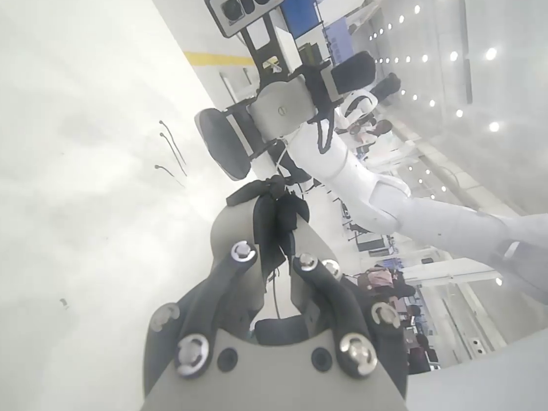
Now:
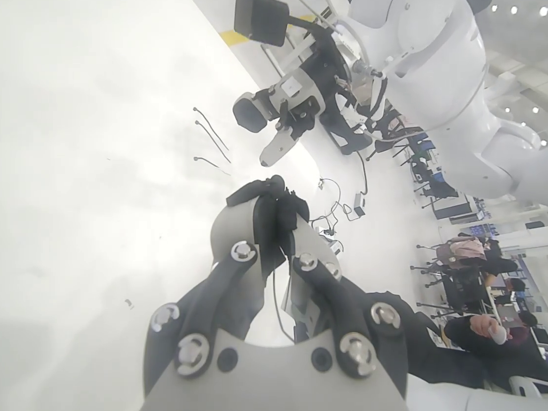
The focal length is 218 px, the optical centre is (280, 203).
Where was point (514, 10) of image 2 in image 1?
[415, 97]
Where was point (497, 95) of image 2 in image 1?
[403, 156]
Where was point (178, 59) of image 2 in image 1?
[148, 75]
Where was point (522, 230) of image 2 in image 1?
[419, 264]
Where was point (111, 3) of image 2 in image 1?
[90, 11]
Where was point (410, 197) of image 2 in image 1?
[339, 230]
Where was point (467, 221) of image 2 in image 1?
[381, 255]
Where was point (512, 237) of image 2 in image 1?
[412, 270]
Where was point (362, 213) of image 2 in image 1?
hidden
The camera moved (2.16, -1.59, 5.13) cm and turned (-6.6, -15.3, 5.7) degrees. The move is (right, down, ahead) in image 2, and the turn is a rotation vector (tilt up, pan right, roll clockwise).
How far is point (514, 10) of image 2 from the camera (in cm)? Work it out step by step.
In image 1: (415, 97)
Lens distortion: small
Corrected for the turn = (415, 97) rotated by (6.6, 15.3, -5.7) degrees = (514, 10)
Parallax in x = 514 - 514 = 0 px, too small to triangulate
Depth by eye ~ 419.1 cm
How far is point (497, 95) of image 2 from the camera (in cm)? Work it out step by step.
In image 1: (403, 156)
Lens distortion: small
Corrected for the turn = (403, 156) rotated by (6.6, 15.3, -5.7) degrees = (495, 96)
Parallax in x = 495 - 497 = -2 px, too small to triangulate
Depth by eye ~ 448.3 cm
